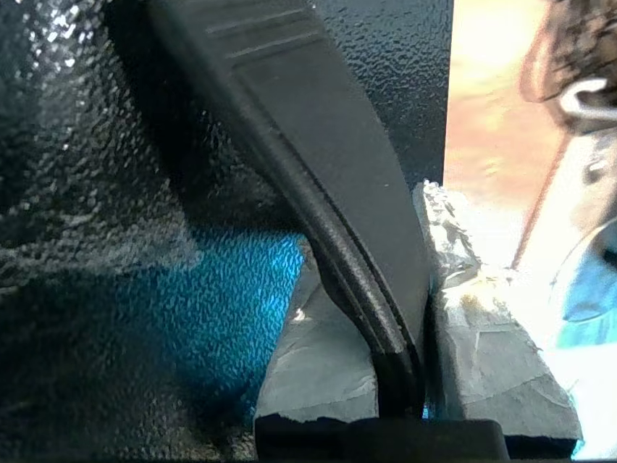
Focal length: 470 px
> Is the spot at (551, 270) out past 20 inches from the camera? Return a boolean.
true
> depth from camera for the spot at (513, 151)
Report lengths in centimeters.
67.5 centimeters
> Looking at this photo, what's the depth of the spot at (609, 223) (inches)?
31.6 inches
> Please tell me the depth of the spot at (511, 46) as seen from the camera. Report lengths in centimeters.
60.6 centimeters
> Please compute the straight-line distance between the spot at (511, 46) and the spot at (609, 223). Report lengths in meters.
0.413 meters
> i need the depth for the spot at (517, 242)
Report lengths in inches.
29.8 inches
